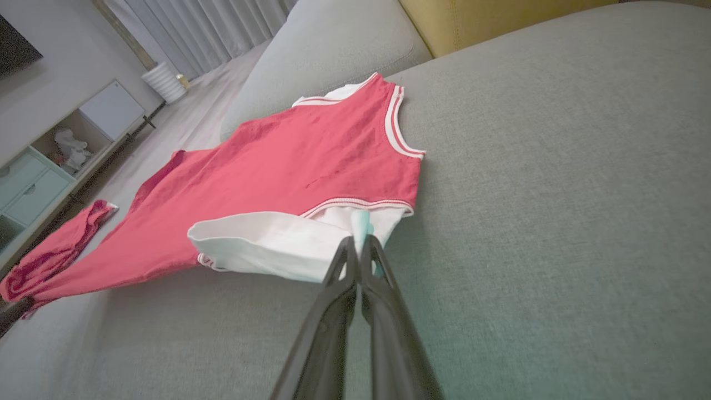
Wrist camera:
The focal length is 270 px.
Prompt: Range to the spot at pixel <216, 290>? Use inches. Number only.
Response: 10.3

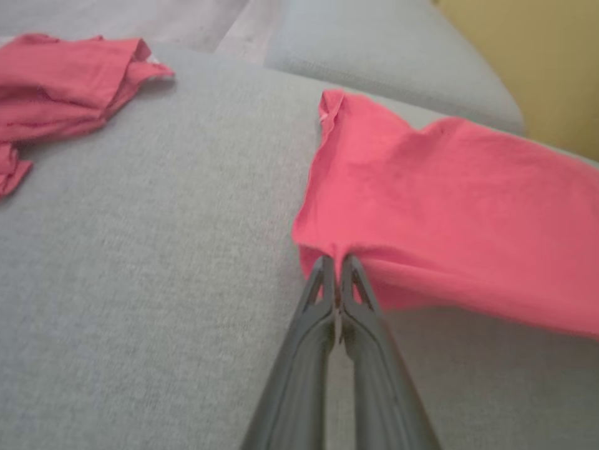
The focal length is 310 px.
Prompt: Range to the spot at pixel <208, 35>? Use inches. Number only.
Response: 53.5

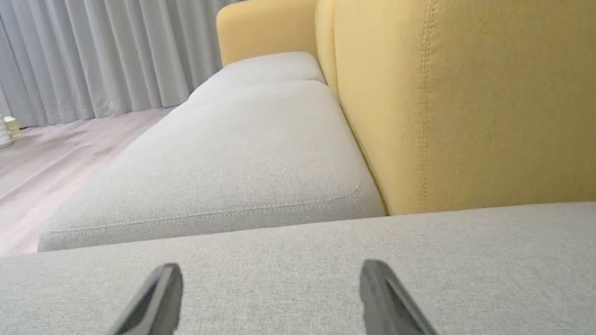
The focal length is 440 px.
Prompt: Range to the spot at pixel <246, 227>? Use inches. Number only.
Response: 25.3

